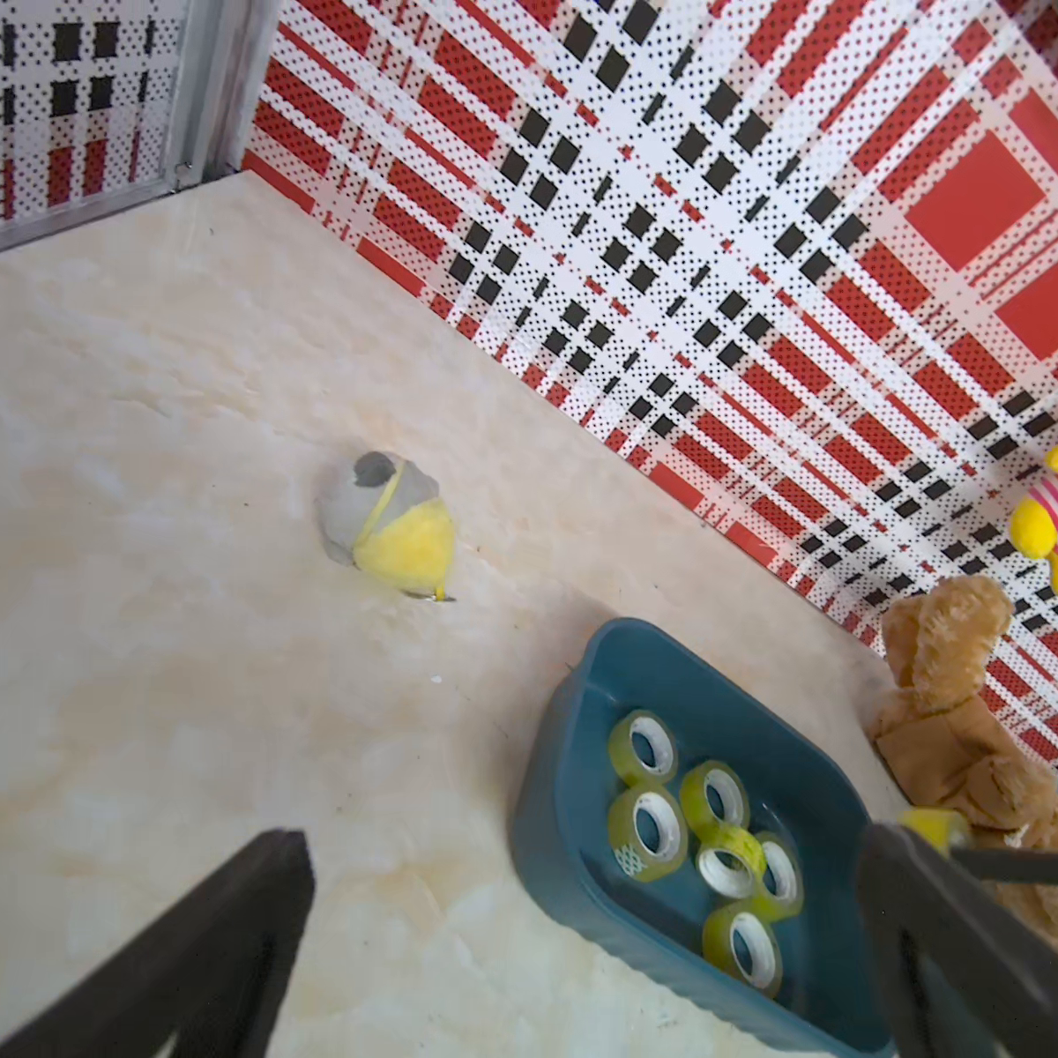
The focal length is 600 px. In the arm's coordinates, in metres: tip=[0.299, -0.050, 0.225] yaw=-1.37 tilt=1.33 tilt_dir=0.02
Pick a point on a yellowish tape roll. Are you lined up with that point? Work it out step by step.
Yellowish tape roll: at (740, 942)
Where the gripper would land if lowered straight down: (239, 1041)
Gap right in the image ≈ 0.267 m
Gap up in the image ≈ 0.061 m
Image right, in the arm's axes = (cos(yaw), sin(yaw)) = (cos(-1.37), sin(-1.37)) = (0.199, -0.980)
Image up, in the arm's axes = (-sin(yaw), cos(yaw)) = (0.980, 0.199)
Move = gap right * image right + gap up * image up = 0.267 * (0.199, -0.980) + 0.061 * (0.980, 0.199) = (0.113, -0.250) m
New position = tip + move = (0.299, -0.050) + (0.113, -0.250) = (0.412, -0.300) m
Distance to move = sqrt(0.113^2 + (-0.250)^2) = 0.274 m
Lined up (within 0.02 m)? 0.274 >= 0.02, so no
